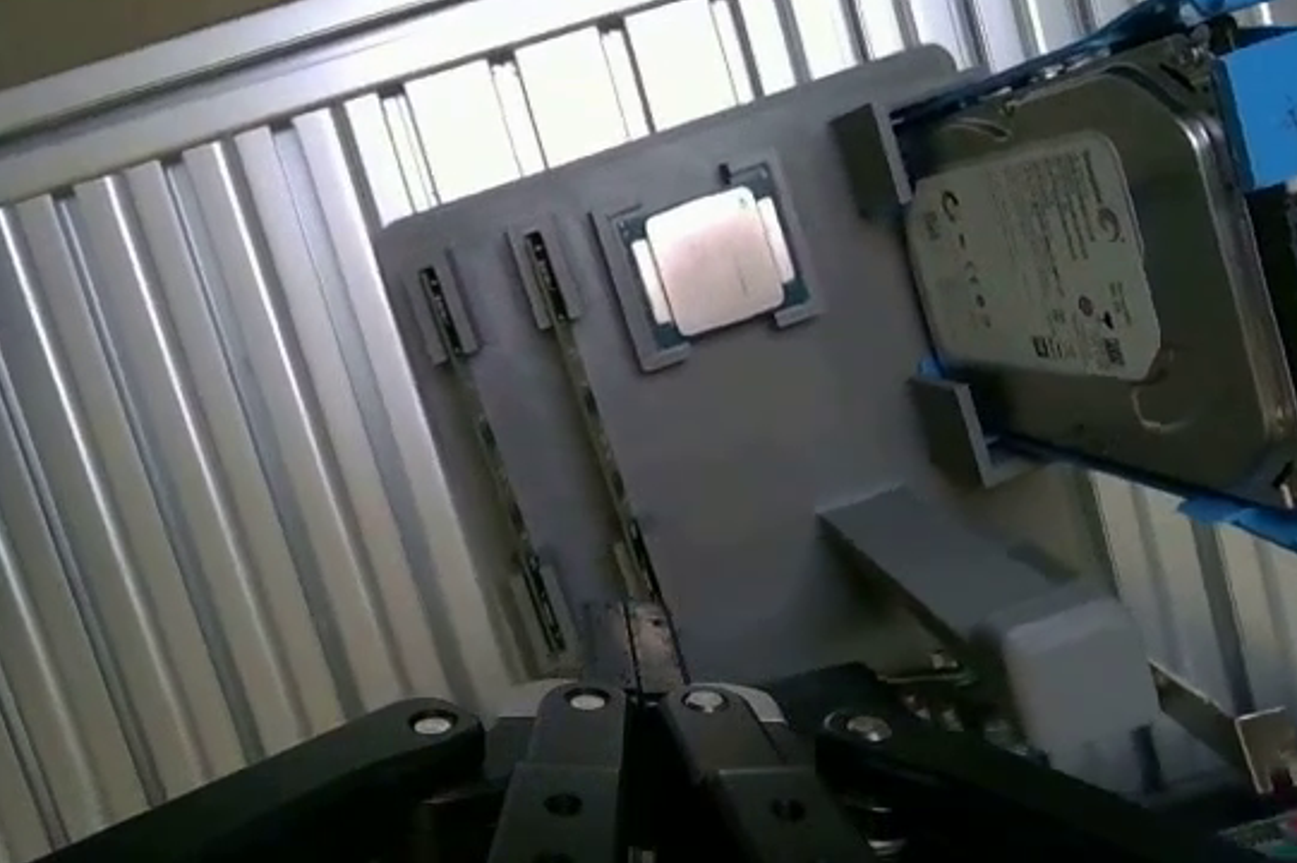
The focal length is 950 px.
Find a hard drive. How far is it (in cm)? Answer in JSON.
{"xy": [1113, 298], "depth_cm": 21.9}
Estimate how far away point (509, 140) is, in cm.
32.9
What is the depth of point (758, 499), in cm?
33.2
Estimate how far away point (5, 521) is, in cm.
33.8
